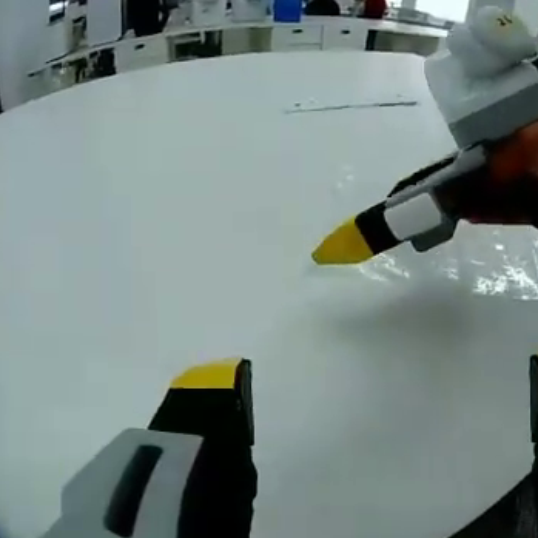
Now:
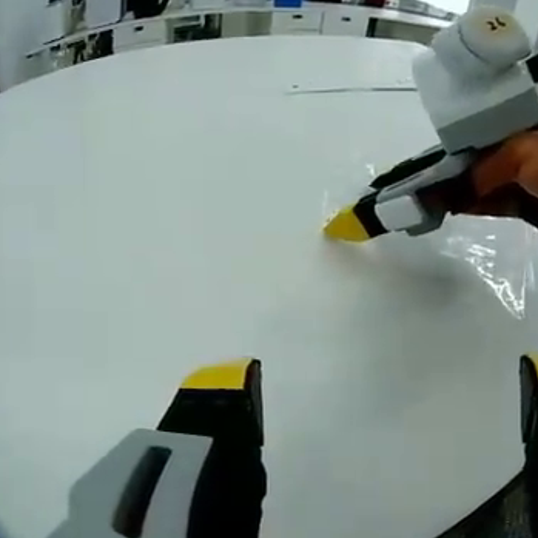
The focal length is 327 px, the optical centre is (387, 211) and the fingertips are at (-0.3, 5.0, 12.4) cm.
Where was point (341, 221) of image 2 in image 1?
[340, 235]
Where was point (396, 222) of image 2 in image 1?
[407, 227]
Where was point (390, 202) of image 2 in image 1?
[404, 204]
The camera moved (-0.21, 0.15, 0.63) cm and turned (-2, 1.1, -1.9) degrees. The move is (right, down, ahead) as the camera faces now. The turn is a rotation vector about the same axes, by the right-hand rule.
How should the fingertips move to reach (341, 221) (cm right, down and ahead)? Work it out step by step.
Same point in image 1: (340, 235)
Lens distortion: small
Without the rotation = (340, 235) rotated by (2, -1.1, 1.9) degrees = (333, 222)
Shift in x = 333 − 341 = -8 px, too small to triangulate
Depth ≈ 25.2 cm
Right of the camera = (x − centre x) × depth / focal length = (341 − 387) × 25.2 / 327 = -3.5 cm
Down from the camera = (y − centre y) × depth / focal length = (221 − 211) × 25.2 / 327 = 0.8 cm
Offset = (right, down, depth) − fingertips = (-3.5, 0.8, 25.2) − (-0.3, 5.0, 12.4) = (-3.2, -4.2, 12.8) cm
Between the fingers? no
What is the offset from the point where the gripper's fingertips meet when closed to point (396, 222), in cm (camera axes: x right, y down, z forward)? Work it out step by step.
Same point in image 1: (407, 227)
Lens distortion: small
Without the rotation = (407, 227) rotated by (2, -1.1, 1.9) degrees = (400, 216)
Shift in y = 216 − 222 = -6 px, too small to triangulate
Depth ≈ 20.6 cm
Right of the camera = (x − centre x) × depth / focal length = (396 − 387) × 20.6 / 327 = 0.6 cm
Down from the camera = (y − centre y) × depth / focal length = (222 − 211) × 20.6 / 327 = 0.7 cm
Offset = (right, down, depth) − fingertips = (0.6, 0.7, 20.6) − (-0.3, 5.0, 12.4) = (0.9, -4.3, 8.2) cm
Between the fingers? no
